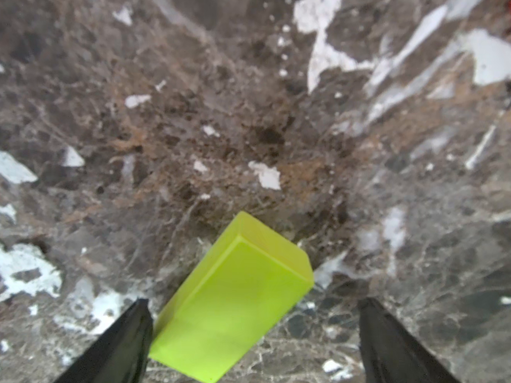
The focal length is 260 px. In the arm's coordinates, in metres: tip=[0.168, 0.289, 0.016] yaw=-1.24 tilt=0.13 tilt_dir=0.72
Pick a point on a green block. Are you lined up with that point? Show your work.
Green block: at (230, 303)
Where the gripper would land: (255, 314)
Error right in the image ≈ -0.007 m
Error up in the image ≈ 0.012 m
Image right, in the arm's axes = (cos(yaw), sin(yaw)) = (cos(-1.24), sin(-1.24)) = (0.325, -0.946)
Image up, in the arm's axes = (-sin(yaw), cos(yaw)) = (0.946, 0.325)
Move = error right * image right + error up * image up = -0.007 * (0.325, -0.946) + 0.012 * (0.946, 0.325) = (0.009, 0.011) m
New position = tip + move = (0.168, 0.289) + (0.009, 0.011) = (0.177, 0.300) m
Distance to move = sqrt(0.009^2 + 0.011^2) = 0.014 m
Lined up (within 0.02 m)? 0.014 < 0.02, so yes
